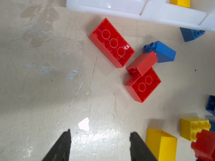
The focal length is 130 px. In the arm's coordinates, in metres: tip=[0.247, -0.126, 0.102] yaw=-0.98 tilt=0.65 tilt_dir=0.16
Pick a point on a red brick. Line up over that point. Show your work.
Red brick: at (210, 150)
Spot straight below the gripper: (81, 113)
Gap right in the picture: about 0.139 m
Gap up in the picture: about -0.033 m
Picture right, in the arm's axes = (cos(yaw), sin(yaw)) = (cos(-0.98), sin(-0.98)) = (0.557, -0.830)
Picture up, in the arm's axes = (-sin(yaw), cos(yaw)) = (0.830, 0.557)
Move = gap right * picture right + gap up * picture up = 0.139 * (0.557, -0.830) + (-0.033) * (0.830, 0.557) = (0.050, -0.134) m
Target = tip + move = (0.247, -0.126) + (0.050, -0.134) = (0.297, -0.260) m
Length of the move = sqrt(0.050^2 + (-0.134)^2) = 0.143 m
Already lined up (within 0.02 m)? 0.143 >= 0.02, so no
